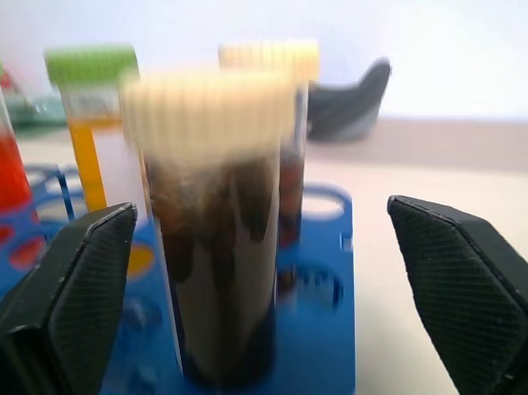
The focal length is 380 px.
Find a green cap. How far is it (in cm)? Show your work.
Position in the image: (71, 65)
Endpoints: (46, 68), (136, 64)
Size in the image = √((136 - 46)² + (68 - 64)²) = 90 px
Real size ≈ 3.4 cm
Depth = focal length × real size / size in the image = 380 × 3.4 / 90 = 14.4 cm
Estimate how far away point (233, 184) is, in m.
0.075
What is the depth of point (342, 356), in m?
0.101
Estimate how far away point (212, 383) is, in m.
0.094
